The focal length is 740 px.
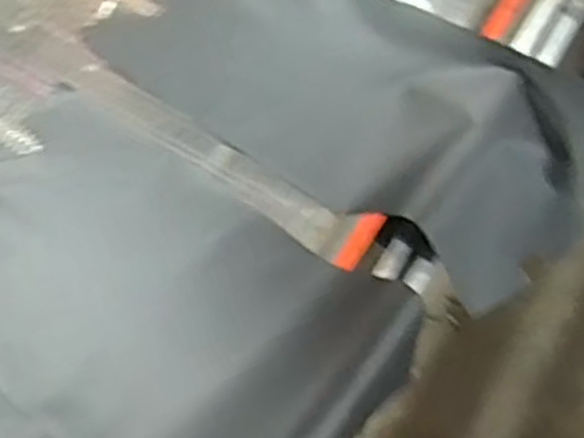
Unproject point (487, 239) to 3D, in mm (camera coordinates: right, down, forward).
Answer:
(219, 28, 894)

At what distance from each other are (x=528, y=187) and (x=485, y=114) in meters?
0.112

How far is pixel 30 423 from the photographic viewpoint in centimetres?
69.1

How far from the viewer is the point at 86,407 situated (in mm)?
708

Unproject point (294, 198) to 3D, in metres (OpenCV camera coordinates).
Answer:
(0.000, -0.022, 0.903)

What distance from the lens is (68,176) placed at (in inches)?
33.91

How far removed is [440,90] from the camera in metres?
1.032

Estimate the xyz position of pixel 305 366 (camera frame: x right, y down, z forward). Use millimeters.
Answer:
(12, 147, 730)

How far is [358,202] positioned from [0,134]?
0.438 metres

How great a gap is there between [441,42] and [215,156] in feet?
1.112

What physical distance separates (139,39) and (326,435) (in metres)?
0.615

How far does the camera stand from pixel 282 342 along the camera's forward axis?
740 mm

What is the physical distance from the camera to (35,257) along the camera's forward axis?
80.2 cm

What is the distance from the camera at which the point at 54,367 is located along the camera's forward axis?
2.425 feet

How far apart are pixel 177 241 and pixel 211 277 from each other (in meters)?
0.060

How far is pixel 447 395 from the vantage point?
5.269 ft

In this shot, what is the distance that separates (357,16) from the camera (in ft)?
3.501

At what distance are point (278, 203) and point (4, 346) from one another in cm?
35.8

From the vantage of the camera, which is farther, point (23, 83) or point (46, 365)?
point (23, 83)
